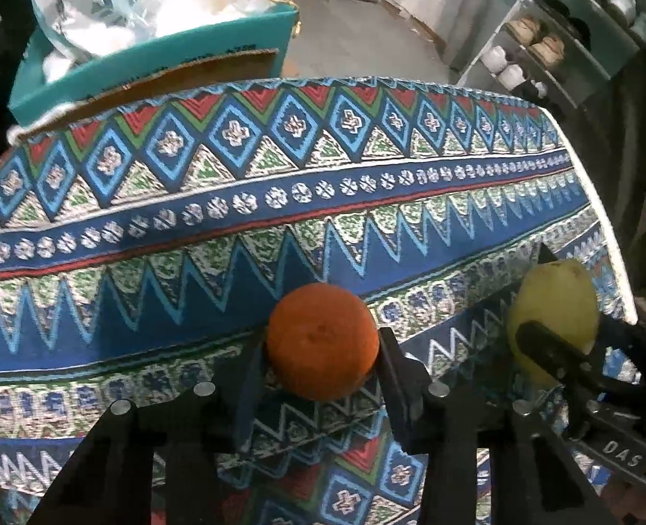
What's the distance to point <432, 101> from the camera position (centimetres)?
Somewhere near 19.4 cm.
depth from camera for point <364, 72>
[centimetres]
Estimated at 81.0 cm.
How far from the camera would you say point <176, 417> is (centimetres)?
It's about 6.3 cm away.
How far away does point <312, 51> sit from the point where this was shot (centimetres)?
I'd say 79.0 cm.
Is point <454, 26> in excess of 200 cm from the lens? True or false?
False.
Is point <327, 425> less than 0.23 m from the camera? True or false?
True.
